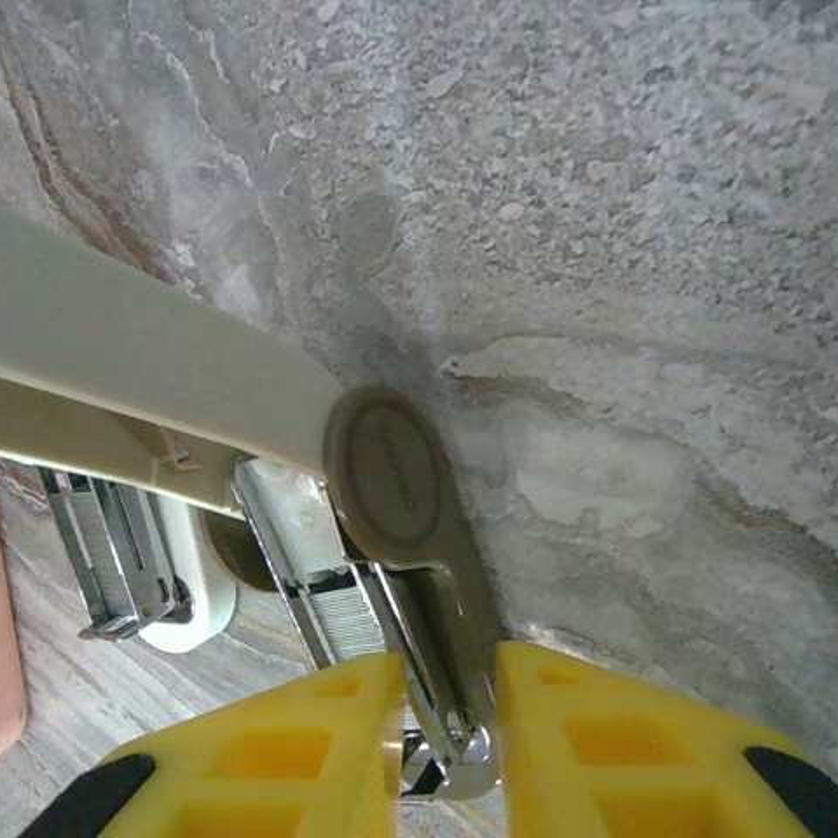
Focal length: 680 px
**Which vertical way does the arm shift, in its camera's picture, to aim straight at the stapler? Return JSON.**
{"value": "up"}

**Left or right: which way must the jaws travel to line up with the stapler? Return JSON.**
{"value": "left"}

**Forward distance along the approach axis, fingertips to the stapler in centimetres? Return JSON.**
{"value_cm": 1.2}

